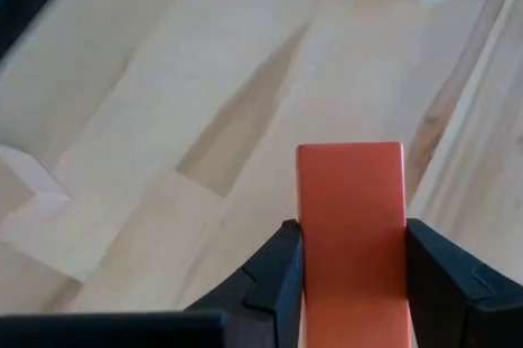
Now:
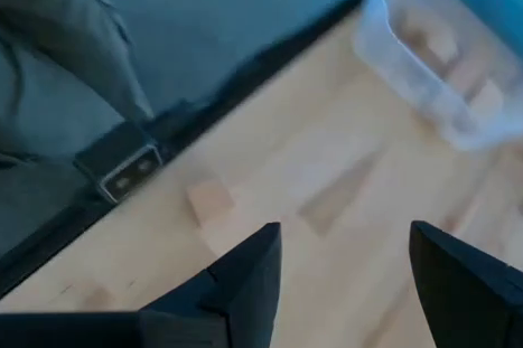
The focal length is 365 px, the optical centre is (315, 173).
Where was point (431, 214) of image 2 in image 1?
[402, 113]
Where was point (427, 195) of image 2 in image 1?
[390, 84]
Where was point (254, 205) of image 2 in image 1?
[103, 172]
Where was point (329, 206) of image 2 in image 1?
[230, 142]
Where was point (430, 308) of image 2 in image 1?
on the gripper
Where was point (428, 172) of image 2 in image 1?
[387, 48]
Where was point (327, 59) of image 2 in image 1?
out of view
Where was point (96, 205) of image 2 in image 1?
out of view
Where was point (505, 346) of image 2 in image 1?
on the gripper
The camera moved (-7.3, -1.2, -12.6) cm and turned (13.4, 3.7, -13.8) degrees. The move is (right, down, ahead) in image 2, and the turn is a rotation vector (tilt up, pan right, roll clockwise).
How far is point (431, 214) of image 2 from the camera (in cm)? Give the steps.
In image 1: (402, 113)
Lens distortion: small
With the camera's turn undone = (402, 113) rotated by (-13.4, -3.7, 13.8) degrees = (379, 218)
Parallax in x = 379 - 431 = -52 px
Pixels from centre = 379 - 315 = 64 px
Depth = (focal length * move right - pixels from centre * move ahead) / parallax = (365 * (-7.3) - 64 * (-12.6)) / (-52) = (-2664.5 - (-806.4)) / (-52) = -1858.1 / (-52) = 35.7 cm
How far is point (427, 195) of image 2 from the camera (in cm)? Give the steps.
In image 1: (390, 84)
Lens distortion: small
With the camera's turn undone = (390, 84) rotated by (-13.4, -3.7, 13.8) degrees = (373, 188)
Parallax in x = 373 - 427 = -54 px
Pixels from centre = 373 - 315 = 58 px
Depth = (focal length * move right - pixels from centre * move ahead) / parallax = (365 * (-7.3) - 58 * (-12.6)) / (-54) = (-2664.5 - (-730.8)) / (-54) = -1933.7 / (-54) = 35.8 cm
